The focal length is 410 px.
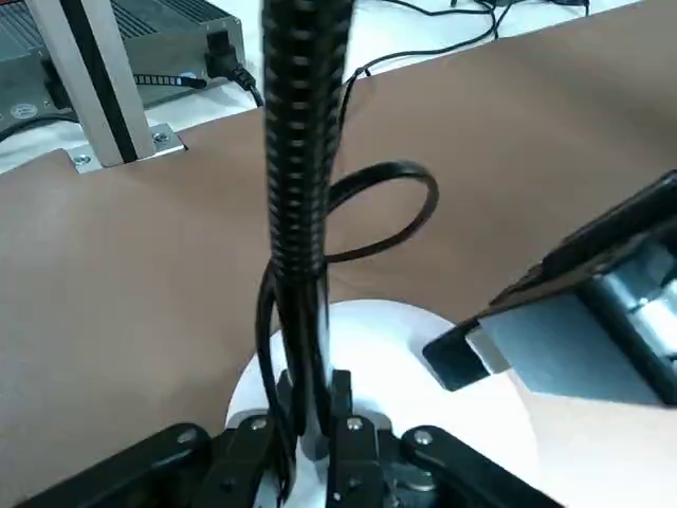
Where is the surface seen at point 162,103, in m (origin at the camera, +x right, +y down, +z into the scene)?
(-0.178, -0.157, 0.408)

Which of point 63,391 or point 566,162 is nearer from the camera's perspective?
point 63,391

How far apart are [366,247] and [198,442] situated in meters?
0.194

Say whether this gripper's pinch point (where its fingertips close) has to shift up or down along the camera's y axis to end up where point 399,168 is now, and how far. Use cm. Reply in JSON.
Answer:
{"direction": "up", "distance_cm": 7.4}

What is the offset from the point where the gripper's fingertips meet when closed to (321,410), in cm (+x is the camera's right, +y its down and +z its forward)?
(0.3, -0.8, -3.9)

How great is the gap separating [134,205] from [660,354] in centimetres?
30.3

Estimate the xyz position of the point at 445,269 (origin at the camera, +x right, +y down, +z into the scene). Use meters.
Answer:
(0.070, 0.006, 0.273)

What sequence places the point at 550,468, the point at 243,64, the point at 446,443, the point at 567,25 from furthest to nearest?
1. the point at 567,25
2. the point at 243,64
3. the point at 550,468
4. the point at 446,443

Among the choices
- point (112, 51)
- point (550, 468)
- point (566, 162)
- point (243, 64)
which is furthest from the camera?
point (243, 64)

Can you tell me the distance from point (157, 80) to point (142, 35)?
7.7 centimetres

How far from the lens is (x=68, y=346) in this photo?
218 mm

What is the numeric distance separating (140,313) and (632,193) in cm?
38.7

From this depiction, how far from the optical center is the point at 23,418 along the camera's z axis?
0.631ft

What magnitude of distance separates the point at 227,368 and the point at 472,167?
0.847 feet

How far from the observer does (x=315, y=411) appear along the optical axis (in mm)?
116

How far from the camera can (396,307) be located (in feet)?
0.756

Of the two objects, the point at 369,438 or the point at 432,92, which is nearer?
the point at 369,438

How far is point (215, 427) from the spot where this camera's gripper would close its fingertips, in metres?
0.071

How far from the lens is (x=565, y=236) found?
0.302 m

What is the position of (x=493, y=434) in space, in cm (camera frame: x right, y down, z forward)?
(6.9, 7.9, 18.5)

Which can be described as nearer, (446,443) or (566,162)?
(446,443)

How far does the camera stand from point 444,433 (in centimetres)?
10.4

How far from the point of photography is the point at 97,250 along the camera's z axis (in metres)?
0.262

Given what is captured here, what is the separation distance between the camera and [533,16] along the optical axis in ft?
2.185

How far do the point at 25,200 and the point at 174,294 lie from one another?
144 millimetres

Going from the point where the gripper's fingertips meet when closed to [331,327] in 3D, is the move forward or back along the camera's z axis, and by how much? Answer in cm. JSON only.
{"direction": "forward", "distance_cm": 6.4}

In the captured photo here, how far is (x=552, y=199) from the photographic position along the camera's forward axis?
32.9cm
